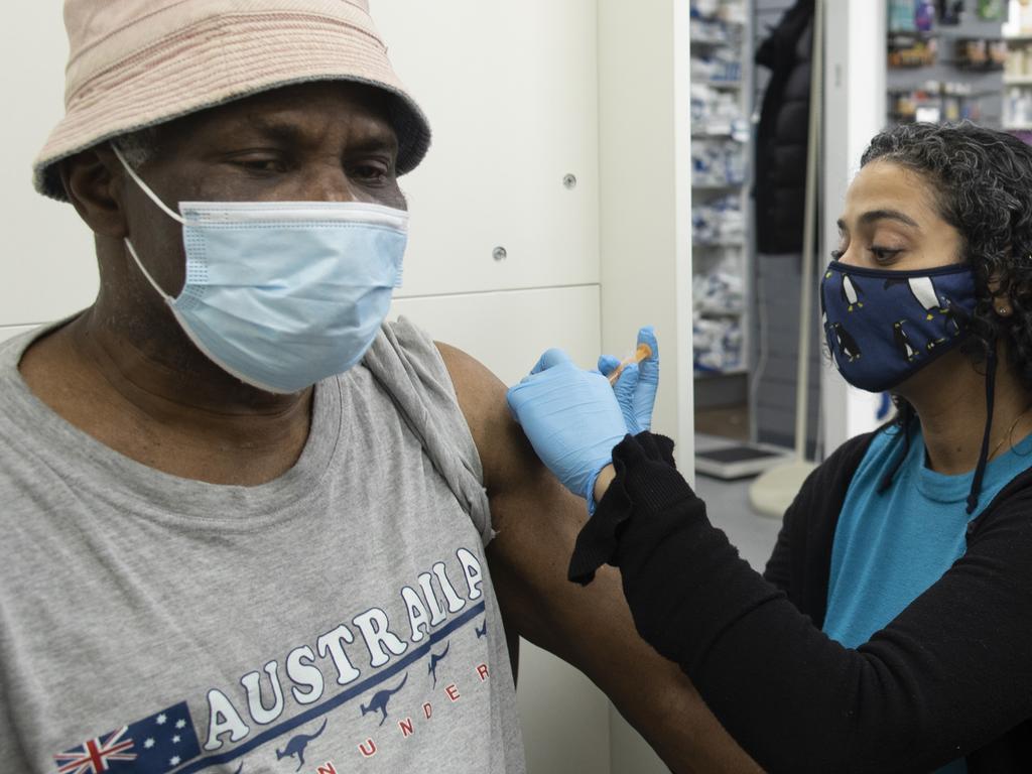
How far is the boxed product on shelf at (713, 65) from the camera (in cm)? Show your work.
Opposite edges: (690, 65), (742, 65)
Actual size ≈ 33.9 cm
Size in pixels = 742 - 690 = 52 px
Focal length ≈ 970 px
Distance = focal length · actual size / size in pixels = 970 · 33.9 / 52 = 632.4 cm
